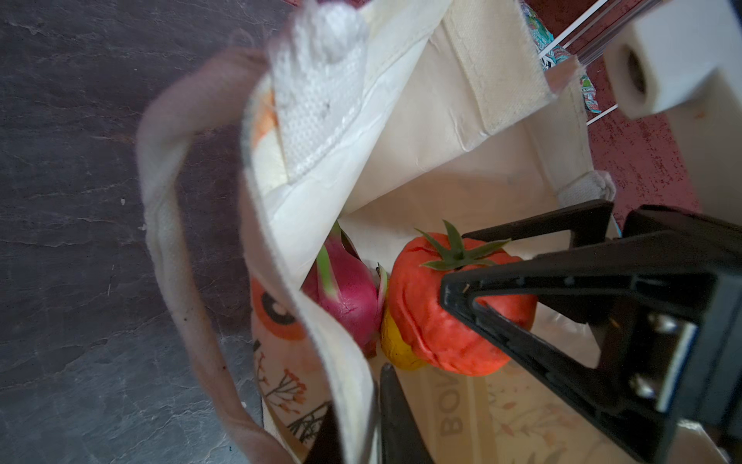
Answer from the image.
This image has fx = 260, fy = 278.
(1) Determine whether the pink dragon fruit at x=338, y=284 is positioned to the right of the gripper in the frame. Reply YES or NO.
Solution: NO
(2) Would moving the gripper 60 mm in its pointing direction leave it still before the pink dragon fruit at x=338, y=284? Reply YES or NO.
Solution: YES
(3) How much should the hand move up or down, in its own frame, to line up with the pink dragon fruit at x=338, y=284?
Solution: down by 53 mm
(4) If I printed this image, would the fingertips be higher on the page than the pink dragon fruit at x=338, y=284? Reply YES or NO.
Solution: NO
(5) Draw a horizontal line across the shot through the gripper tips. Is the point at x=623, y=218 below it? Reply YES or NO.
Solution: NO
